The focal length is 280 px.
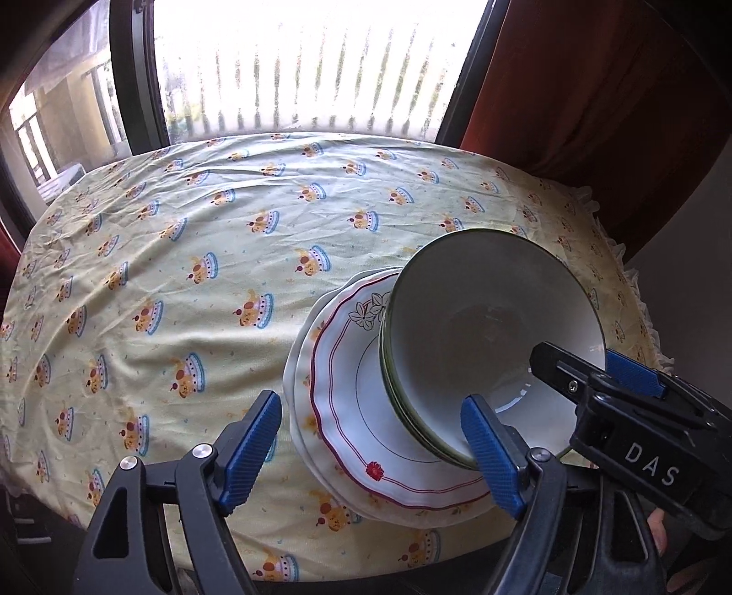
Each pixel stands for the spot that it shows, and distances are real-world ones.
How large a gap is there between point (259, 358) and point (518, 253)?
20.7cm

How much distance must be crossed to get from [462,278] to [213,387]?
0.205 m

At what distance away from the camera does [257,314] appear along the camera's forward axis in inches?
9.54

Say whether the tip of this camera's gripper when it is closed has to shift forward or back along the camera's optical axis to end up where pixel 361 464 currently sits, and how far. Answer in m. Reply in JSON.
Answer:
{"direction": "forward", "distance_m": 0.024}

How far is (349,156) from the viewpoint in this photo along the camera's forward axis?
15.03 inches

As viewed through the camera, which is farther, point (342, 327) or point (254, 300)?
point (254, 300)

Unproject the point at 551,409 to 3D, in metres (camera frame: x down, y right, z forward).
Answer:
(0.048, 0.097, 0.122)

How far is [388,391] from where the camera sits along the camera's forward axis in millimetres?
121

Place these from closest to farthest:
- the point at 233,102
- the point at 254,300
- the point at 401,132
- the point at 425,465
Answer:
the point at 425,465 → the point at 254,300 → the point at 233,102 → the point at 401,132

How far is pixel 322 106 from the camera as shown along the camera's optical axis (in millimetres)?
1573

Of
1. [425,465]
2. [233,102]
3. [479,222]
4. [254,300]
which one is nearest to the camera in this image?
[425,465]

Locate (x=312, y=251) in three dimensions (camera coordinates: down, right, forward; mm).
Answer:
(-72, -59, 285)

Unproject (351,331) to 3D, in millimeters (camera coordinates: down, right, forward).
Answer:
(8, -12, 199)

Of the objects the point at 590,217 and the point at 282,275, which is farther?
the point at 590,217

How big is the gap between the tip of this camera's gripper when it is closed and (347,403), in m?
0.055

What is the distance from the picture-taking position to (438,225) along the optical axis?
1.113 feet

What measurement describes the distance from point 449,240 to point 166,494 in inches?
6.46

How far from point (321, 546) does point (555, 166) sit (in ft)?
2.349

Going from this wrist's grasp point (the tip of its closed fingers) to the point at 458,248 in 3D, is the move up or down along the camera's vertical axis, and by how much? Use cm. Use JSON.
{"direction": "up", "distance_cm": 7.3}

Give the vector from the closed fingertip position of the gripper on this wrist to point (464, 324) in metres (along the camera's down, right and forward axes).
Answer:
(-0.032, 0.053, 0.020)

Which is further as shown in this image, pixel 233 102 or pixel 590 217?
pixel 233 102

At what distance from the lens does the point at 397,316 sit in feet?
0.412

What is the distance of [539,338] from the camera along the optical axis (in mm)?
145

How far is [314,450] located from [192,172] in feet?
1.359

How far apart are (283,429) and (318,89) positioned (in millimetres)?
2106

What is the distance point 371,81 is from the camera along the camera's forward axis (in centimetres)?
141.9

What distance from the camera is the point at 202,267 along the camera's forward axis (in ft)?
0.835
